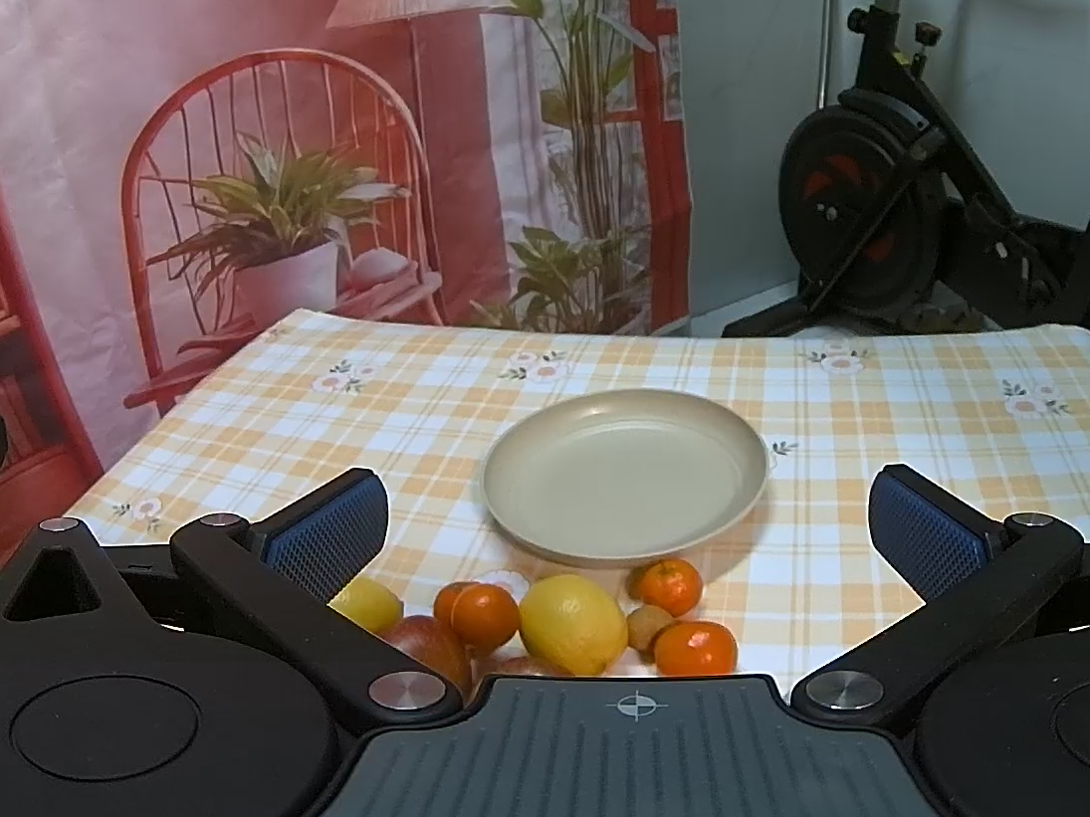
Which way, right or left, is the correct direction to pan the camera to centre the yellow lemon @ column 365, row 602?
Left.
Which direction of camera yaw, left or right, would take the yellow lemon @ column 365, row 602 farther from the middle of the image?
Right.
